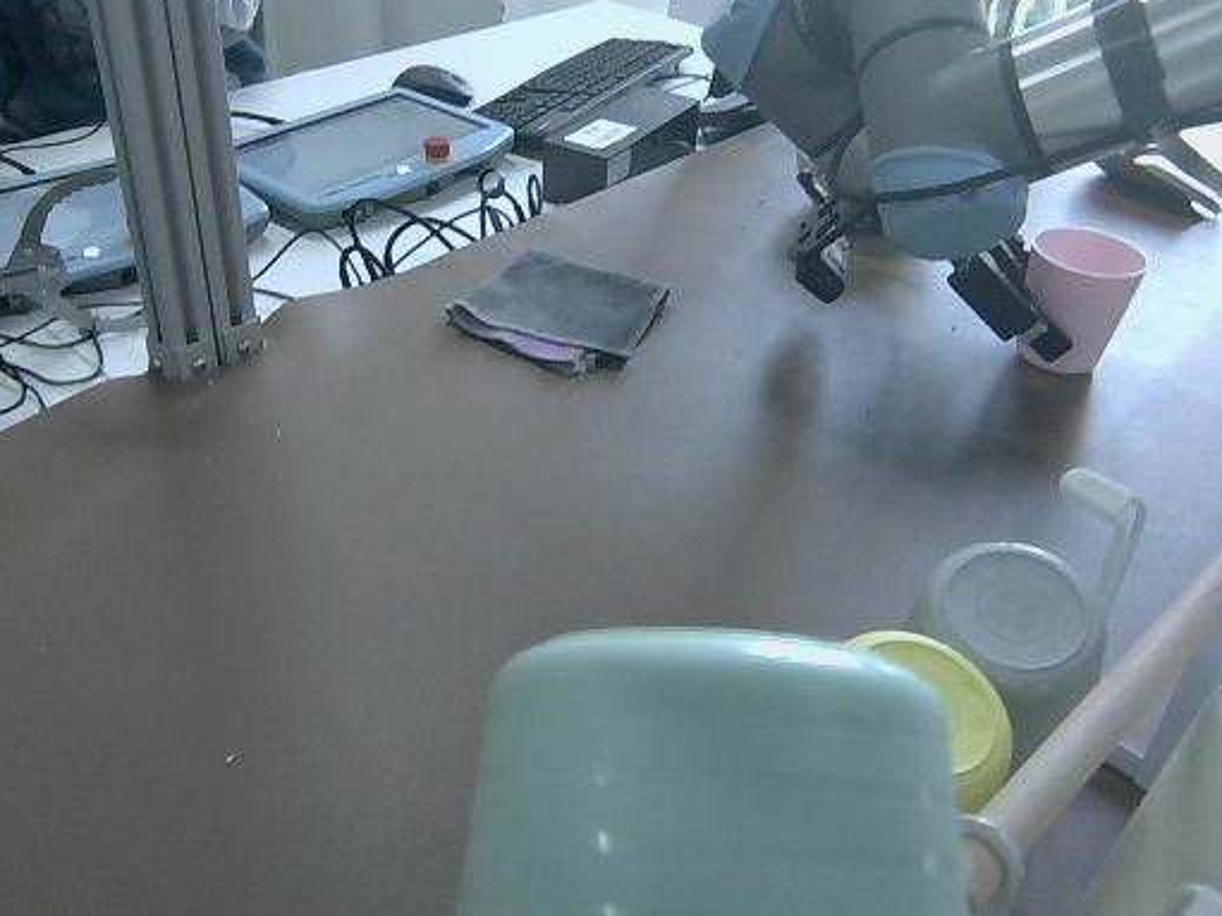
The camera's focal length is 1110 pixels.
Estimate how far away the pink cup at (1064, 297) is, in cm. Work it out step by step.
Actual size ≈ 6.3 cm
Edges: (1029, 286), (1120, 316)
Size in the image = sqrt((1120 - 1029)^2 + (316 - 286)^2) = 96 px
Distance from the camera = focal length * actual size / size in the image = 1110 * 6.3 / 96 = 72.8 cm
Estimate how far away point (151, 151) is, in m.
0.638
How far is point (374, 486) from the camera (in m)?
0.643
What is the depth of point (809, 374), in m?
0.776
